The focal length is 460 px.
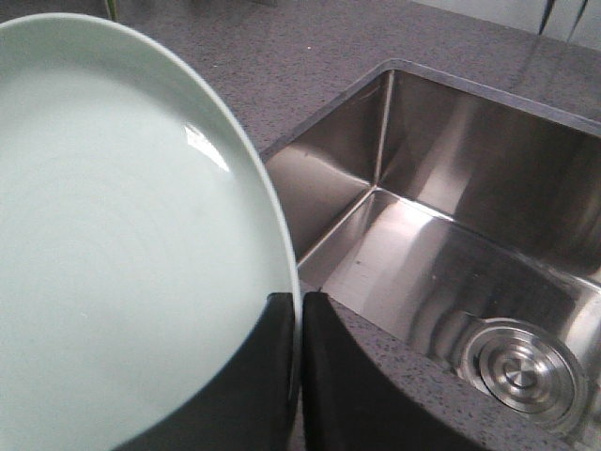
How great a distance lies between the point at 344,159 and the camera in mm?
594

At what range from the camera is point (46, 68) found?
0.160m

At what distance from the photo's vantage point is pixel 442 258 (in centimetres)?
61.2

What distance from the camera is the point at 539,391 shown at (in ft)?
1.627

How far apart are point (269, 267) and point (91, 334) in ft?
0.216

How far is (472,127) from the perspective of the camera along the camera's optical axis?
56.2 centimetres

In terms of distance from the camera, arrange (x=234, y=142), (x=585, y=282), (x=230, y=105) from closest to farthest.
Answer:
(x=234, y=142), (x=230, y=105), (x=585, y=282)

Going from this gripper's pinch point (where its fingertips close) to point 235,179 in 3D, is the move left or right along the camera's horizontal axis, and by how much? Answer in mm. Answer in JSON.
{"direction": "left", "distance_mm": 20}

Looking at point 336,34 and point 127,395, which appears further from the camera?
point 336,34

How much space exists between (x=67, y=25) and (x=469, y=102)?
19.39 inches

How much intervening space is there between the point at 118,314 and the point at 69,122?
0.222ft

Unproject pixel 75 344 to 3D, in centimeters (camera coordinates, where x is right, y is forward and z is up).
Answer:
(-7.3, 15.5, -4.5)

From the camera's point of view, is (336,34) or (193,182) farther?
(336,34)

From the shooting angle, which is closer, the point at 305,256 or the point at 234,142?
the point at 234,142

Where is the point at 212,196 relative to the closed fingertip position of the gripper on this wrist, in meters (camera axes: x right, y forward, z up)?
(-0.027, 0.026, 0.034)

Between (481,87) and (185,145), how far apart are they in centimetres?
47.3

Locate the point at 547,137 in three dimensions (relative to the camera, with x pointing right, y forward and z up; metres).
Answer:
(0.274, 0.516, 0.078)

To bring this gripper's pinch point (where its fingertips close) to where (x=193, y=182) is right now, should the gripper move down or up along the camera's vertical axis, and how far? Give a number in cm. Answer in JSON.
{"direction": "up", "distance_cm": 3.8}

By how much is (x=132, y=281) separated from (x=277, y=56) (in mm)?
476

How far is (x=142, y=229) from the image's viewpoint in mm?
152

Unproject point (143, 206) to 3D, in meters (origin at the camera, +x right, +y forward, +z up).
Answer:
(-0.050, 0.153, 0.001)

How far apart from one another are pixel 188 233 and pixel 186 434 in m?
0.092

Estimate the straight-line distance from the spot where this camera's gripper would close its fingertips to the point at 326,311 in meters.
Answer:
0.019

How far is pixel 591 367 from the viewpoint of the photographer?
51.4cm

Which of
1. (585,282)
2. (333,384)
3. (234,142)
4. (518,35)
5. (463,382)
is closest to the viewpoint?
(333,384)

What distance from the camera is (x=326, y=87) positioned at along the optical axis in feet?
1.711

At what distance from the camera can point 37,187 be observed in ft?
0.537
